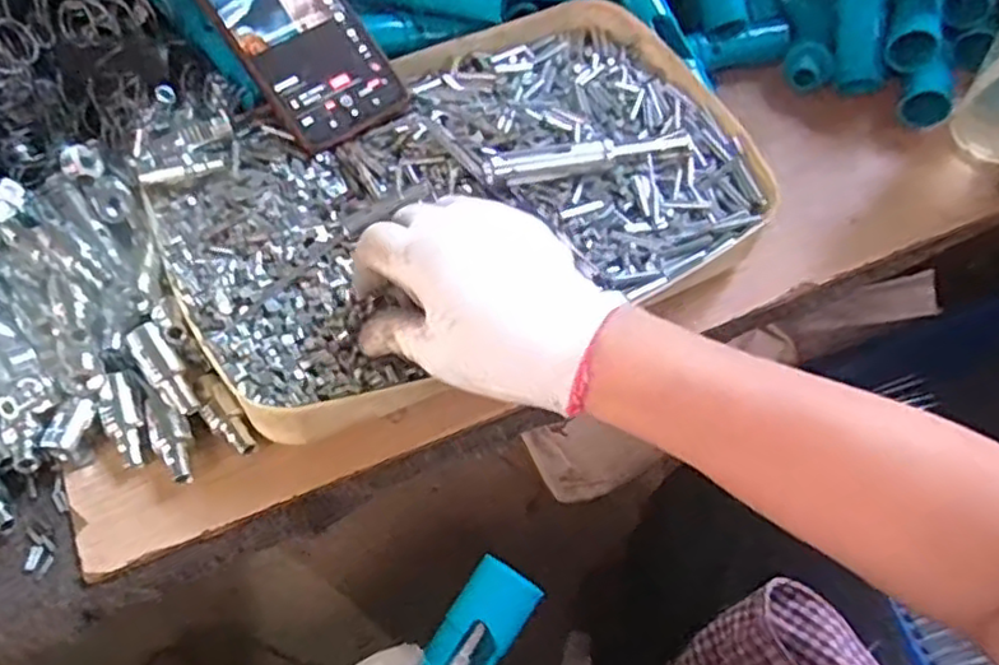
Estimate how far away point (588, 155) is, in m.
0.452
